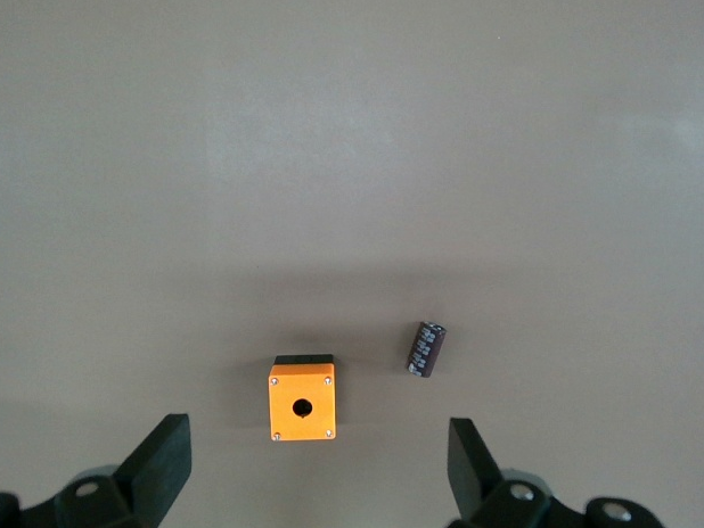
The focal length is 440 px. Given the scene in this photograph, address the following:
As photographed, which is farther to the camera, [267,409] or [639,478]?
[639,478]

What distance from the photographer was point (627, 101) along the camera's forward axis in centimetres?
50.9

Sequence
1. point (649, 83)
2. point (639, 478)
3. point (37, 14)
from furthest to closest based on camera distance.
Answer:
point (639, 478), point (649, 83), point (37, 14)

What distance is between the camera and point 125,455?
54.7 cm

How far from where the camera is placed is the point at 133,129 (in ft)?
1.602

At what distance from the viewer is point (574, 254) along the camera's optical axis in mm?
534

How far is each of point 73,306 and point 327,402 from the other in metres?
0.320

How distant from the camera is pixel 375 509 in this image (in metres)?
0.575

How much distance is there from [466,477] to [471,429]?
16 millimetres

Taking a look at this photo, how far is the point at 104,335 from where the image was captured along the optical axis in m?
0.522

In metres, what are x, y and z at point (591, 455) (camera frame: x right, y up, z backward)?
(0.319, -0.255, -0.578)

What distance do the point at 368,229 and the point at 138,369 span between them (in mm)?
326

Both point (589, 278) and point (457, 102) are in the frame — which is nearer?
point (457, 102)

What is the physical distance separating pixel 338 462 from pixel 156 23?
55.7 centimetres

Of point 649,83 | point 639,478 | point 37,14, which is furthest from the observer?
point 639,478

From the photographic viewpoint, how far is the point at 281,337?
533mm

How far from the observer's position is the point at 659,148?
1.702ft

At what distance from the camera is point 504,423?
1.853ft

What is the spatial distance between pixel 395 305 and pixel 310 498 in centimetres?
28.0

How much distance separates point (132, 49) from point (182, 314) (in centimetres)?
29.9

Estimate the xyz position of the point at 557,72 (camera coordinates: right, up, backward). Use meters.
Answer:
(0.234, 0.219, -0.500)

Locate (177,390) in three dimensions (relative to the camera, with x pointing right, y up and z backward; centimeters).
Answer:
(-21.5, -15.6, -53.7)
